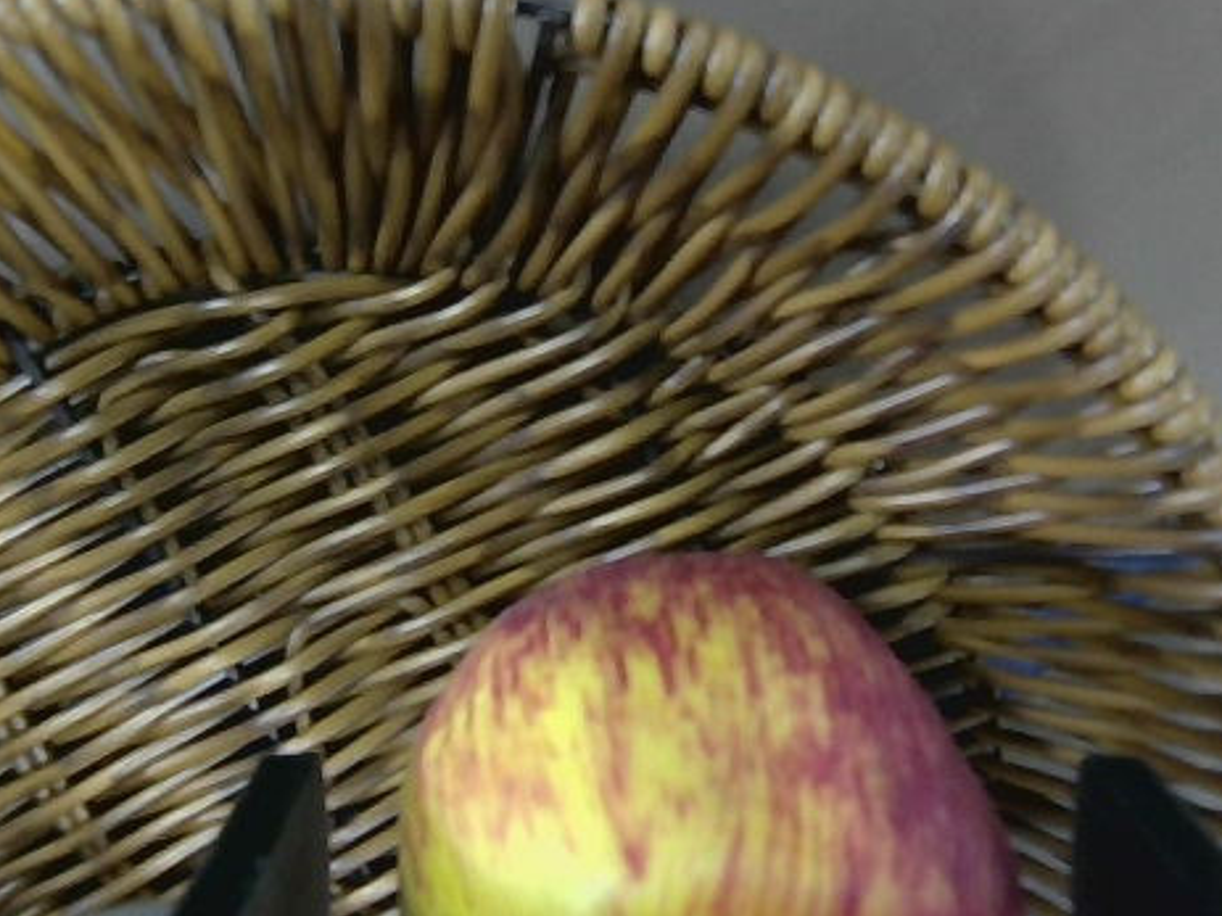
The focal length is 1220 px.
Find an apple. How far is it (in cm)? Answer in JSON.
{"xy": [703, 772], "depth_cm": 11.3}
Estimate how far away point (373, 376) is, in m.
0.15
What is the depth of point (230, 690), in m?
0.16
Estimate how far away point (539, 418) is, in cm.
15.4
